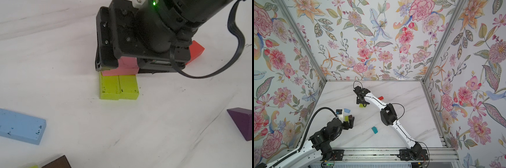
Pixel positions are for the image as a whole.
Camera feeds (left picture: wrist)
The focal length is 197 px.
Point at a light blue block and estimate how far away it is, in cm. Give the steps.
Location: (16, 125)
Edge pixels: (14, 139), (20, 113)
Apparent size = √((20 − 14)² + (139 − 113)²) = 27 px
Real size ≈ 3.2 cm
Depth = focal length × real size ÷ apparent size = 197 × 3.2 ÷ 27 = 23.3 cm
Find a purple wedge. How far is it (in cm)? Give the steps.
Location: (247, 122)
Edge pixels: (242, 134), (245, 109)
Apparent size = √((245 − 242)² + (134 − 109)²) = 25 px
Real size ≈ 3.9 cm
Depth = focal length × real size ÷ apparent size = 197 × 3.9 ÷ 25 = 30.7 cm
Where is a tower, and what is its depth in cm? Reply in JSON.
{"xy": [118, 86], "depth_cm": 30.7}
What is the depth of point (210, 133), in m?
0.311
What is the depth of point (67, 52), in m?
0.348
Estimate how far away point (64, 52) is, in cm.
34.6
